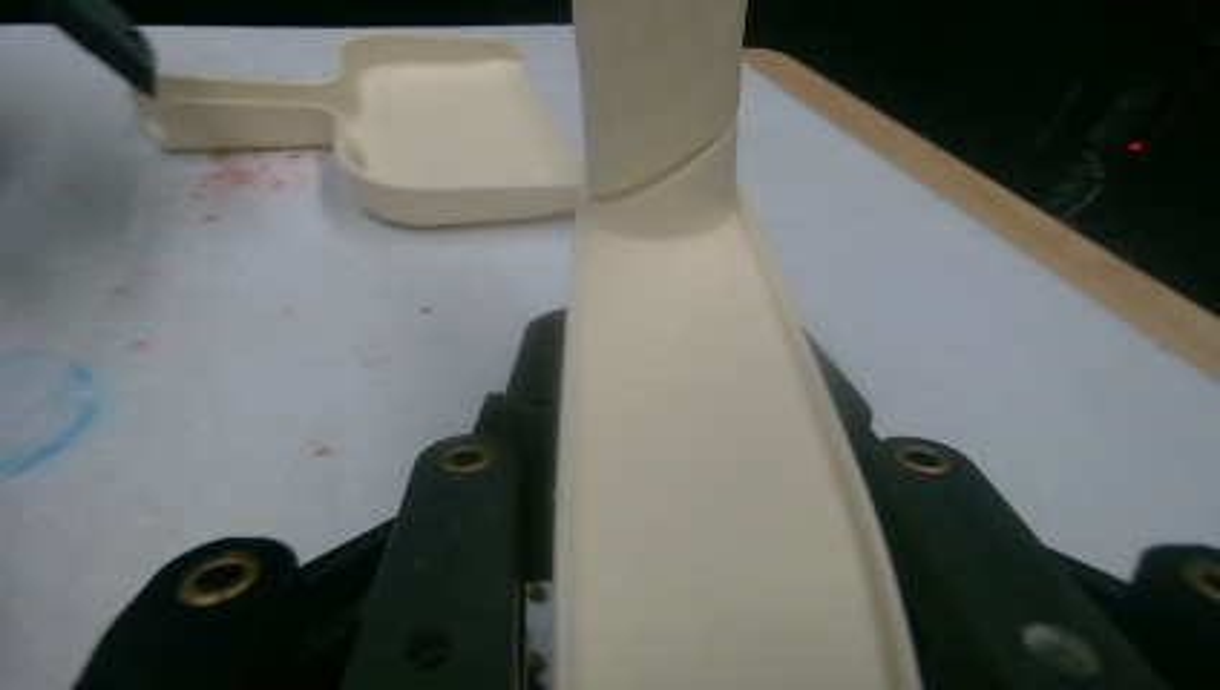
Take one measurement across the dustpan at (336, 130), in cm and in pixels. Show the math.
Physical size: about 17.9 cm
Edge pixels: (148, 130), (556, 130)
Apparent size = 556 - 148 = 408 px
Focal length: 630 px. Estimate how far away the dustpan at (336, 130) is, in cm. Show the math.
Distance from the camera = focal length * physical size / apparent size = 630 * 17.9 / 408 = 27.6 cm
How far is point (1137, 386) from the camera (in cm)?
23.4
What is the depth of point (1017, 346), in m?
0.24
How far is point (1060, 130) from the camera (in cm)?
136.3
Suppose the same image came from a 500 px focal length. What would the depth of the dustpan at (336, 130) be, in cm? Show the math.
Distance from the camera = focal length * physical size / apparent size = 500 * 17.9 / 408 = 21.9 cm
